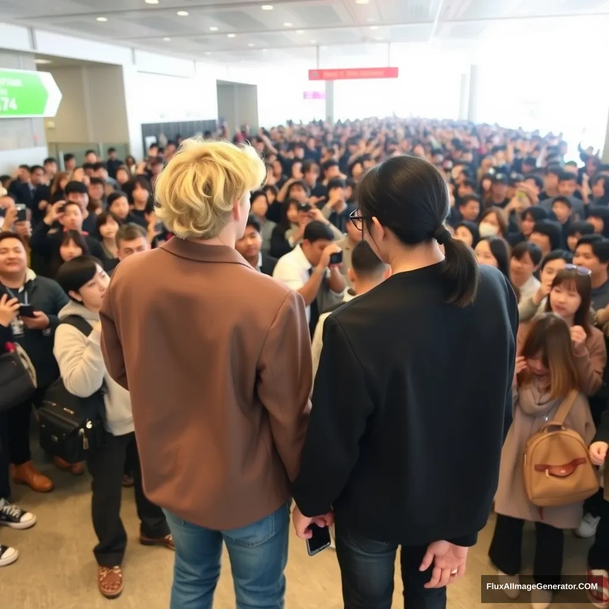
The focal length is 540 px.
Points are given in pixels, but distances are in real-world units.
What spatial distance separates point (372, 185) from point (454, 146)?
479 inches

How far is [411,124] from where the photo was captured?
22.3 metres

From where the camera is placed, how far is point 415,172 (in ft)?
3.64

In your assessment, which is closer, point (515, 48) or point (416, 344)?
point (416, 344)

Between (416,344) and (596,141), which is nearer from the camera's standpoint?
(416,344)

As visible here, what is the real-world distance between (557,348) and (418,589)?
1110 mm

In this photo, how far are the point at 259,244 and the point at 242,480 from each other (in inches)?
88.5

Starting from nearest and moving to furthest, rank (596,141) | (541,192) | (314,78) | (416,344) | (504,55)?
(416,344)
(541,192)
(314,78)
(596,141)
(504,55)

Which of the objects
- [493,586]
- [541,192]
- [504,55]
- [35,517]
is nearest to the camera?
[493,586]

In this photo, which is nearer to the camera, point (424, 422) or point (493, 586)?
point (424, 422)

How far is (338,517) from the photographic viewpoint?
1383 mm

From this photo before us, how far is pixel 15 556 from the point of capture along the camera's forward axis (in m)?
2.49

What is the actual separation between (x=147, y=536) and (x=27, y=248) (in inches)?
107

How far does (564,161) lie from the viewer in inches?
362

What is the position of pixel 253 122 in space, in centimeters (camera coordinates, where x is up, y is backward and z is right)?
(806, -2381, -225)

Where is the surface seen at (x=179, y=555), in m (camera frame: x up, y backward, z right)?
(-0.72, -1.54, -0.36)

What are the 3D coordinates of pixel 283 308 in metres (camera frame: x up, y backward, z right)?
(-0.01, -1.18, -0.04)

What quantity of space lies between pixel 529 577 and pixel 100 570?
1.89 metres

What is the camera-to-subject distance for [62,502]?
2910 mm

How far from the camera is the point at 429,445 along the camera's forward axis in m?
1.21

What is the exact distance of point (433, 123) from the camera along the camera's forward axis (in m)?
24.2

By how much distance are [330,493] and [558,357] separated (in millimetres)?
1259

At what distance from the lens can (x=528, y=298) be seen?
3.11 m
